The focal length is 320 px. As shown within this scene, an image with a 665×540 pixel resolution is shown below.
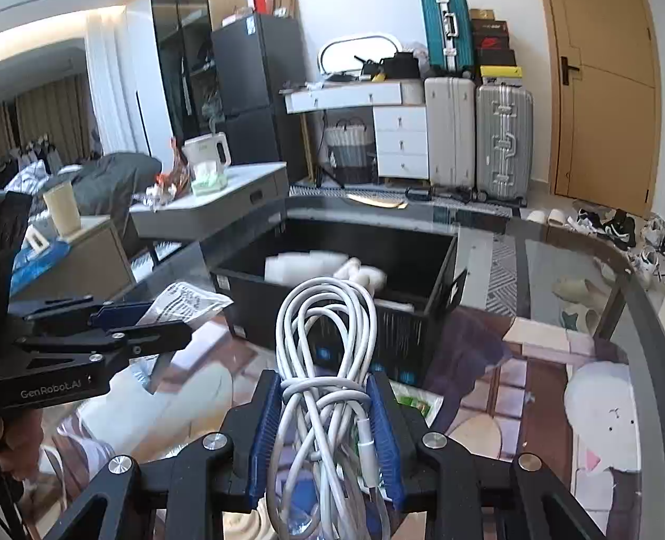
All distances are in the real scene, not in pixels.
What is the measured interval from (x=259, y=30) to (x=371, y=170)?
135.8 centimetres

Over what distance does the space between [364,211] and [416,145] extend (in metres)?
1.573

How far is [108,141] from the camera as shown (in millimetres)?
2729

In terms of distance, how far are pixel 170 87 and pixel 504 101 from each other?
2821 mm

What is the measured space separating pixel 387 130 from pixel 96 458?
212.1cm

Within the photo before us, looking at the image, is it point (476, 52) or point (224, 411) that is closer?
point (224, 411)

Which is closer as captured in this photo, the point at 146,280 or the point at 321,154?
the point at 146,280

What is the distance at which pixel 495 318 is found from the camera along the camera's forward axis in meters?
0.276

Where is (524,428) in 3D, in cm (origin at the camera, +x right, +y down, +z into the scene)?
(13.3, 10.4, 17.2)

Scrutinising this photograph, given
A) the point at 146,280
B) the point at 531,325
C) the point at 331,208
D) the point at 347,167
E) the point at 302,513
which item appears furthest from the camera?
the point at 347,167

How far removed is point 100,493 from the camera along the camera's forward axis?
46 millimetres

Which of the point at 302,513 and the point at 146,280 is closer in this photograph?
the point at 302,513

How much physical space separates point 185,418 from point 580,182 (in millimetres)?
2620

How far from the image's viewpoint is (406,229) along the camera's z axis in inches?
11.10

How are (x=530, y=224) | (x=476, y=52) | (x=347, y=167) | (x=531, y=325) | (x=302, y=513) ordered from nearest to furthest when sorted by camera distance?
(x=302, y=513)
(x=531, y=325)
(x=530, y=224)
(x=476, y=52)
(x=347, y=167)

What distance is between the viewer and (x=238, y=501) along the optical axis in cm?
5.9

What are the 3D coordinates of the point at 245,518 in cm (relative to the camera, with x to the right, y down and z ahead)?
(-4.7, 13.3, 13.2)

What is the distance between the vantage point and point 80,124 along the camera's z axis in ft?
10.140

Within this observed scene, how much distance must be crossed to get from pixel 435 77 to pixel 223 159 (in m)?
1.324

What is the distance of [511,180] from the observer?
166.2 centimetres

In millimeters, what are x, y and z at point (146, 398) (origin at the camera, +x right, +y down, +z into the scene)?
(-159, 106, 225)

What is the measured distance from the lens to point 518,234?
1.480 feet

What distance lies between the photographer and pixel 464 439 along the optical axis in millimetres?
176
